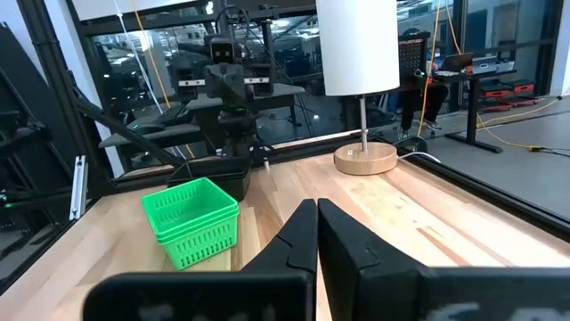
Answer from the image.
Guess how far the surface at x=152, y=93 is from the lens. No need to be exact.
11 ft.
Give an estimate of the distance between the surface at x=534, y=171 and the surface at x=152, y=93. No need to be exact.
13 ft.
Say the depth of the surface at x=101, y=183. No need to be exact.
2 ft.
Any idea how far the surface at x=443, y=109 is from the surface at x=192, y=109? No need to be exact.
12 ft.
What is the depth value of the surface at x=443, y=109? No need to be exact.
13 ft.
What is the depth value of the surface at x=534, y=171? No need to be exact.
7 ft.
